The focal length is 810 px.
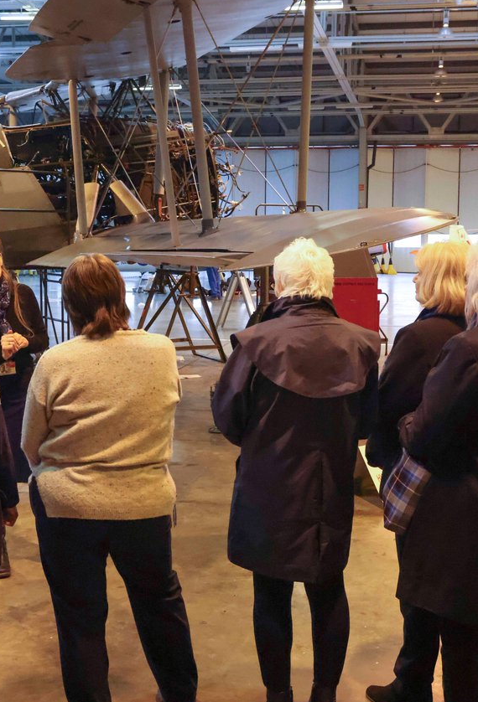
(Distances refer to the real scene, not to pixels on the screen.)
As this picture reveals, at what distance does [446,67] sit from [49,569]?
80.6 feet

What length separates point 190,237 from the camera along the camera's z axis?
6865 mm

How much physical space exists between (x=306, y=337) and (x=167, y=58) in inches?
253

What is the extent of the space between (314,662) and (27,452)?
1.17 metres

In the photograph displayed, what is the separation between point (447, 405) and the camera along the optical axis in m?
2.21

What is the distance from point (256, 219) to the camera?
22.2 feet

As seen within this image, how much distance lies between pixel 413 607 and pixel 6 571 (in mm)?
2210

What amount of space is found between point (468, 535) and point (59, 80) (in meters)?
7.05

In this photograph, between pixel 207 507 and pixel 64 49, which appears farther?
pixel 64 49

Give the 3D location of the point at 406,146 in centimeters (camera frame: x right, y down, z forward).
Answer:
(594, -729, 2837)

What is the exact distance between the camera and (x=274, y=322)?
2581mm

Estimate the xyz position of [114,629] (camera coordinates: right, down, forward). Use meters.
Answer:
(-0.54, 1.21, 3.53)

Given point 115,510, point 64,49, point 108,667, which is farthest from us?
point 64,49

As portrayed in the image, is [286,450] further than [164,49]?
No

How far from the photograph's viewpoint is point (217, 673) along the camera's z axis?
3.16m

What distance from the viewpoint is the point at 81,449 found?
2.49 m

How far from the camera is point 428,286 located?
2.68 meters

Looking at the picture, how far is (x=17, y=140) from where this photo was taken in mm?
8976

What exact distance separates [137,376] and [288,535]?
0.68 metres

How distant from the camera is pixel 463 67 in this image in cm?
2412

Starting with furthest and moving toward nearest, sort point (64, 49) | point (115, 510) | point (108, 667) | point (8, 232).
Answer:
point (8, 232) > point (64, 49) > point (108, 667) > point (115, 510)

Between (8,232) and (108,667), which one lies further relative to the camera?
(8,232)

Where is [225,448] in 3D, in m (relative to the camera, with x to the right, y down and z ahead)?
(-0.11, 0.79, 6.52)
